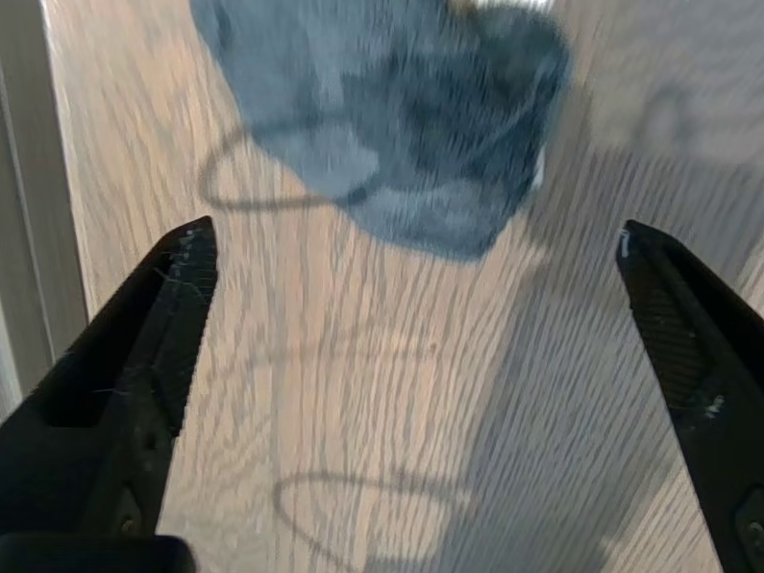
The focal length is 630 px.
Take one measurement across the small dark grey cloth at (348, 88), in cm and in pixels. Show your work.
True size ≈ 12.5 cm
Endpoints: (231, 88), (562, 88)
Size in the image = 562 − 231 = 331 px
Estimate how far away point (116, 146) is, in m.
0.302
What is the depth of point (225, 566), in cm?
47.4
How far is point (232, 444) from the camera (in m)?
0.399
